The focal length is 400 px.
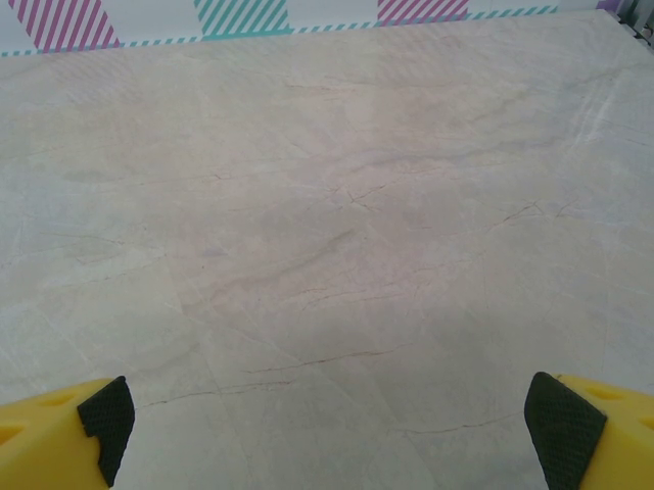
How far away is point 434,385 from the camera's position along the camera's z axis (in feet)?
0.54

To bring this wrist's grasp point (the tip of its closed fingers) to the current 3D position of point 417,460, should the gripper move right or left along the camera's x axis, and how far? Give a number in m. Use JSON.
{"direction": "right", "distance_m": 0.033}

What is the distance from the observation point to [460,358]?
0.17m

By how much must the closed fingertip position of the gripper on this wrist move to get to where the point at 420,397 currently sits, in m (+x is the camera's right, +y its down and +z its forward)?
(0.038, 0.026, 0.067)

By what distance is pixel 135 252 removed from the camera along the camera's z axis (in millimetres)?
218

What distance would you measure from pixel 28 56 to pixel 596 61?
0.50 metres

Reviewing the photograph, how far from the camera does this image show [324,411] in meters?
0.16

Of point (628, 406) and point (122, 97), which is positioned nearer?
point (628, 406)

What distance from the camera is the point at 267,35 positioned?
402 millimetres

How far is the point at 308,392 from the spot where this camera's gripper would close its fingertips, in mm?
77

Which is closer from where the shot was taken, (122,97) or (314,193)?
(314,193)

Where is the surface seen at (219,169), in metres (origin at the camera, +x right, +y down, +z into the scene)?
(-0.066, -0.049, 0.257)

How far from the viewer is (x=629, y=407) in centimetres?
7.1

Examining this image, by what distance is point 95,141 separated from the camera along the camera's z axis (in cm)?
28.6

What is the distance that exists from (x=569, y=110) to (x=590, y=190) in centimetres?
7.8

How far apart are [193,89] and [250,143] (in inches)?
3.70

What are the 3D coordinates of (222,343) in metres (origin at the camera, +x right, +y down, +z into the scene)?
(-0.045, 0.044, 0.181)

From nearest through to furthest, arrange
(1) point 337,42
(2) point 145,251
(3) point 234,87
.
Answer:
(2) point 145,251, (3) point 234,87, (1) point 337,42

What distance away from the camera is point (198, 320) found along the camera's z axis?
0.19 m

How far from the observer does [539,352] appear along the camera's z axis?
0.552ft

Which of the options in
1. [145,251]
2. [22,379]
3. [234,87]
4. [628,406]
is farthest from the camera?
[234,87]

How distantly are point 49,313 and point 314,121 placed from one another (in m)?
0.20

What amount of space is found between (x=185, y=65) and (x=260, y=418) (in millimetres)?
309

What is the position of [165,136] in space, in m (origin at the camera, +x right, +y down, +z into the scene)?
(-0.111, -0.078, 0.284)

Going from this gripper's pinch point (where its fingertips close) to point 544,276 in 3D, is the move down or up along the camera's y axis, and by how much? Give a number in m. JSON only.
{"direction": "up", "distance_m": 0.021}

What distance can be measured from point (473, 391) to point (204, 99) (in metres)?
0.27
